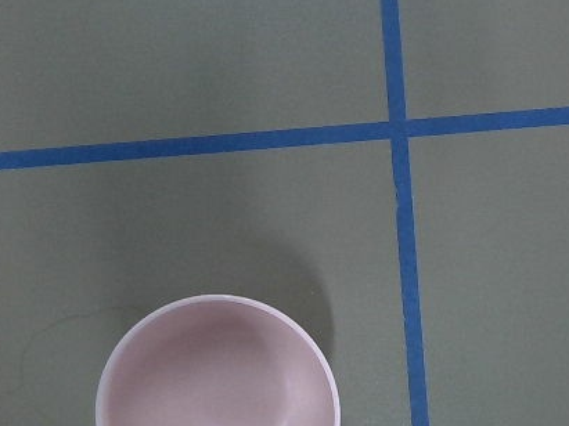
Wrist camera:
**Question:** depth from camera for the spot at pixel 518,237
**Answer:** Around 35.8 centimeters.

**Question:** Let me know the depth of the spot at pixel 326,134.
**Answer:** 36.7 centimeters from the camera.

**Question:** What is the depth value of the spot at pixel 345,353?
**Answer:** 37.0 centimeters from the camera.

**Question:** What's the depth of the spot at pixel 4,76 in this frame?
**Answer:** 38.3 centimeters or so.

